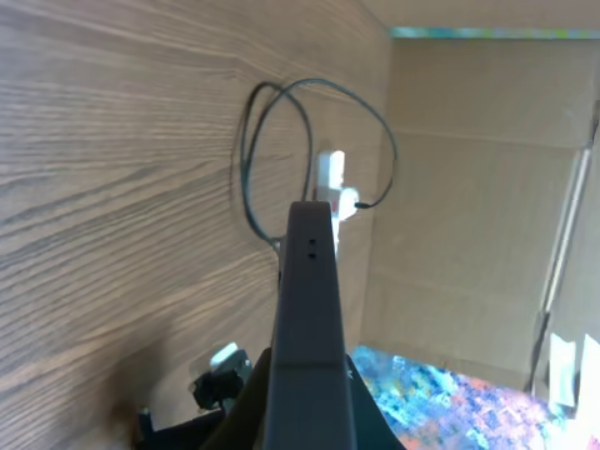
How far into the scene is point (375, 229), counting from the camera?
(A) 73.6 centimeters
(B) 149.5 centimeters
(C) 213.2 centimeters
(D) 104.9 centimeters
(D)
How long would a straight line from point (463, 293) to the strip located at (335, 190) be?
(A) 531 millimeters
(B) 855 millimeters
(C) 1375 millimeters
(A)
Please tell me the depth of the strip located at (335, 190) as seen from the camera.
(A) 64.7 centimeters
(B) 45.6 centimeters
(A)
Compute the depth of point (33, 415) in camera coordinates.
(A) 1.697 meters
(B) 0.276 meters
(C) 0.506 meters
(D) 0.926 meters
(B)
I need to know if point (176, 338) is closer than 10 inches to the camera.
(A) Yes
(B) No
(B)
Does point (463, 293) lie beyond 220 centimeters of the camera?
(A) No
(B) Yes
(A)
